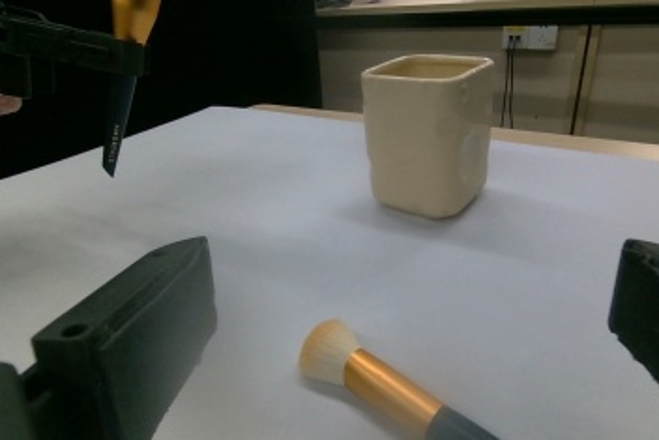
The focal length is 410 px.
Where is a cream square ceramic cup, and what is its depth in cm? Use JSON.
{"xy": [427, 90], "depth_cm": 26.5}
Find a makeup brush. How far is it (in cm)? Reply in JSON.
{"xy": [337, 362], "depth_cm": 18.9}
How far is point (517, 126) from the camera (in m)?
1.506
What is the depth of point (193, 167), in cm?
46.2
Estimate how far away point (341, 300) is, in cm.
25.2
